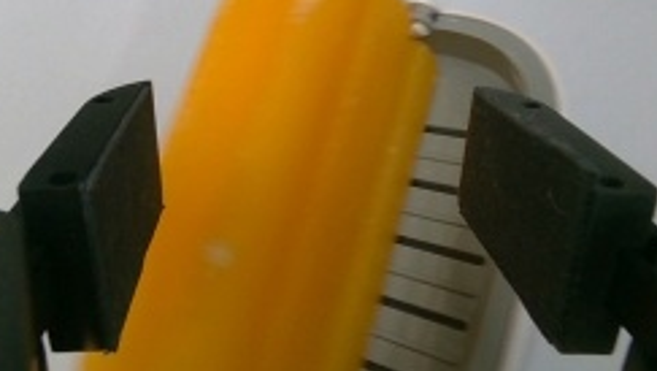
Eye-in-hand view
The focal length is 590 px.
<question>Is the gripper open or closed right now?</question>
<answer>The gripper is open, with its two jaws spread apart.</answer>
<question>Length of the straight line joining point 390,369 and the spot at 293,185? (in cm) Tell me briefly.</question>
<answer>Straight-line distance, point 390,369 to the spot at 293,185: 5.3 cm.</answer>
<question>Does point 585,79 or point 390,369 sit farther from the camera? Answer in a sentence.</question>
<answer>Comparing point 390,369 and point 585,79, the more distant object is point 585,79.</answer>
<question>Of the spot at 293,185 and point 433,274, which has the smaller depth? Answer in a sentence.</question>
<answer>Of the spot at 293,185 and point 433,274, nearest the camera position is the spot at 293,185.</answer>
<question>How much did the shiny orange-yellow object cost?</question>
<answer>Can't tell from the photo.</answer>
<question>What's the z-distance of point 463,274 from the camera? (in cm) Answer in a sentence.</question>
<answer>Point 463,274 is at a depth of 15.4 cm.</answer>
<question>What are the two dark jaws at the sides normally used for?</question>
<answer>Gripping and holding objects.</answer>
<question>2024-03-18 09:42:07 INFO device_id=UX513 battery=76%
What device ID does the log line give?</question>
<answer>The log line gives the device ID as UX513.</answer>
